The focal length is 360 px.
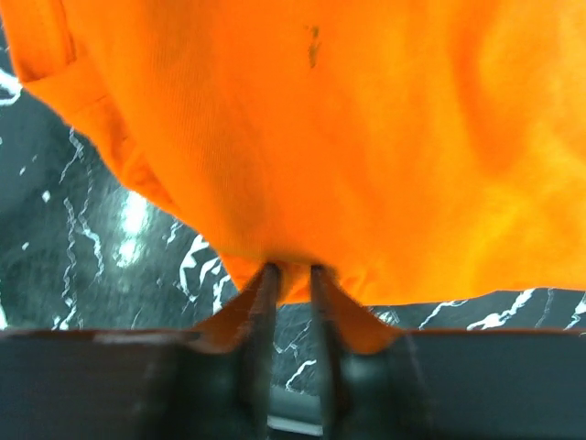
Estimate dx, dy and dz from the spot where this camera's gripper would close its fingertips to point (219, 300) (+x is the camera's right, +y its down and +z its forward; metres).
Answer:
(-0.041, 0.023, 0.048)

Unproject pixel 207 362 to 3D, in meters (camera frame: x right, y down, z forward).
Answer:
(-0.011, 0.017, 0.043)

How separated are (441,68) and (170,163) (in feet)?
0.367

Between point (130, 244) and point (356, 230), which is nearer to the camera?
point (356, 230)

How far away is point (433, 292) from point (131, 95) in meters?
0.153

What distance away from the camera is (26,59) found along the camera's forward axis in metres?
0.138

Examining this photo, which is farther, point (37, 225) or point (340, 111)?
point (37, 225)

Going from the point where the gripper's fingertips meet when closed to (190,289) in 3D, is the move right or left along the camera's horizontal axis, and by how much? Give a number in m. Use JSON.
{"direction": "left", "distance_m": 0.056}

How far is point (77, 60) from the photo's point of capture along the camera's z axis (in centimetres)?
13.8

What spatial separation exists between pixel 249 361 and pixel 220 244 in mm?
92

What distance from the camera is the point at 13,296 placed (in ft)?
0.618

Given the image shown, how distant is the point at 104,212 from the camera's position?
17.8 cm

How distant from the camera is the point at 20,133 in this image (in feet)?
0.540

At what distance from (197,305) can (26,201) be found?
9.9 cm

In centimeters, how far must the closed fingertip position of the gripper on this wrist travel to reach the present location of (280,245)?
1.2

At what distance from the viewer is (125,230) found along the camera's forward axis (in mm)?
182

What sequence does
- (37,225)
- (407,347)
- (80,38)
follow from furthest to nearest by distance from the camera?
(37,225) → (80,38) → (407,347)

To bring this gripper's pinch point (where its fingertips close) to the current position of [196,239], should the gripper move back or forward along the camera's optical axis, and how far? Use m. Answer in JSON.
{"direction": "forward", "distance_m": 0.037}

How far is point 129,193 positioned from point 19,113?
58 millimetres

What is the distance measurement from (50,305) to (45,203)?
0.057m

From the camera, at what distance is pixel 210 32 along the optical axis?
0.130 m

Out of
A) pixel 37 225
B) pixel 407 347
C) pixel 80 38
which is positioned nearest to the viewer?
pixel 407 347

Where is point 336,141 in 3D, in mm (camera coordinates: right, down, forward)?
(16, -33, 143)

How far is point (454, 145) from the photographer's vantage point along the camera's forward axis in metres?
0.143

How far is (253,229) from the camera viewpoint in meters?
0.149

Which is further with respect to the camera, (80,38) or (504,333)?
(80,38)

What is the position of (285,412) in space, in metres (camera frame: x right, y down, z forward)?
(-0.007, 0.118, 0.223)
